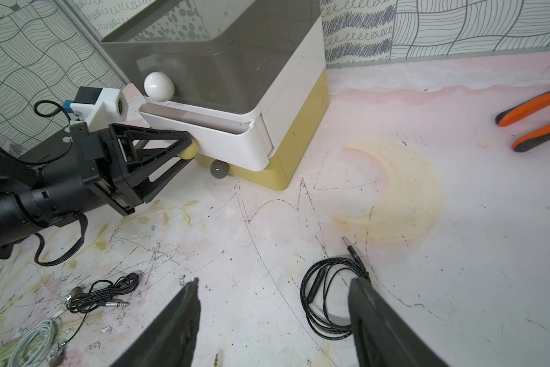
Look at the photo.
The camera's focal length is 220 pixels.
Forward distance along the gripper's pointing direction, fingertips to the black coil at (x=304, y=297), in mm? approximately 93mm
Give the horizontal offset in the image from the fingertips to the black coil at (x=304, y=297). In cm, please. right 3.3cm
